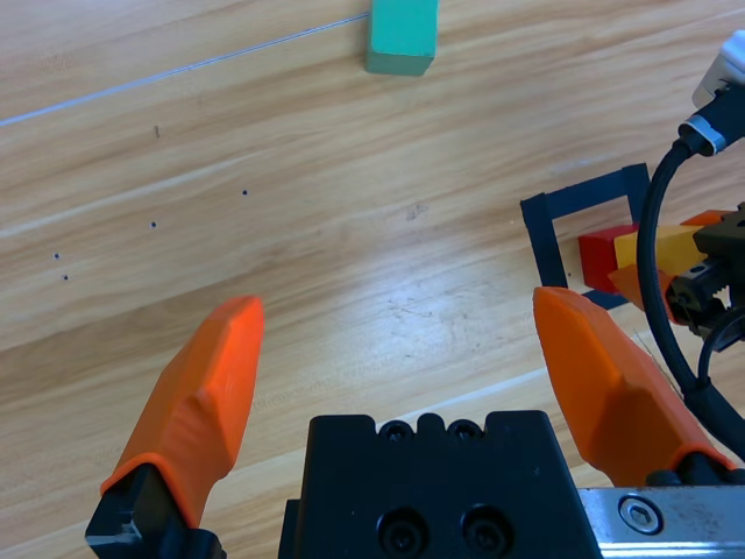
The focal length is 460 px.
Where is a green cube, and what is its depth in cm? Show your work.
Location: (404, 35)
Edges: (367, 35), (437, 38)
Apparent size = sqrt((437 - 367)^2 + (38 - 35)^2) = 70 px
True size: about 4.3 cm
Distance from the camera = focal length * true size / apparent size = 460 * 4.3 / 70 = 28.3 cm
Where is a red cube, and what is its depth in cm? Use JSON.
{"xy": [605, 260], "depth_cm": 31.8}
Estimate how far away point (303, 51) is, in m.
0.311
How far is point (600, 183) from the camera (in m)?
0.343
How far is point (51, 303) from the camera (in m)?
0.317
